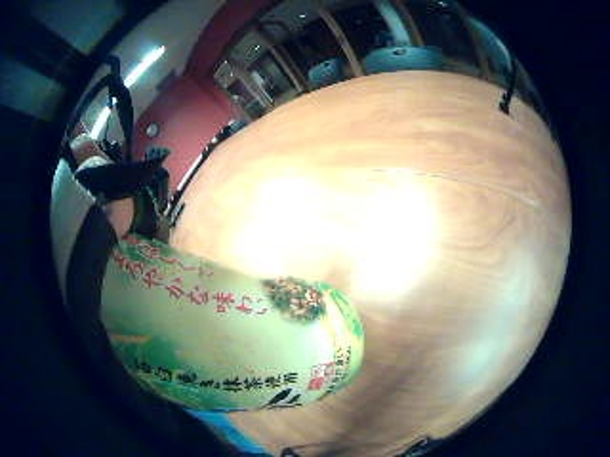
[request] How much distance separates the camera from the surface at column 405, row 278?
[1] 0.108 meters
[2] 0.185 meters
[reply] [1]
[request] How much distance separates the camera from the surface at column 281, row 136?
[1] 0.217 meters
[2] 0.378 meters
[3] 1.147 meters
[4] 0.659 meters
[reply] [2]
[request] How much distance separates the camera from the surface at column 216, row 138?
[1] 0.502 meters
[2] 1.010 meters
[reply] [2]
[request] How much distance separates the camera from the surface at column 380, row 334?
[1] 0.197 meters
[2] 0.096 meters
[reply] [2]
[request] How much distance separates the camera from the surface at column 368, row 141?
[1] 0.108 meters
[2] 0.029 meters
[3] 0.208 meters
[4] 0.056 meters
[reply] [3]
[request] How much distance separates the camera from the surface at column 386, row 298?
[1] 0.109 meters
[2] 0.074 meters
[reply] [1]
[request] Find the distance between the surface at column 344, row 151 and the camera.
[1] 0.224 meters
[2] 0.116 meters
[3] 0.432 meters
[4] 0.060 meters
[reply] [1]
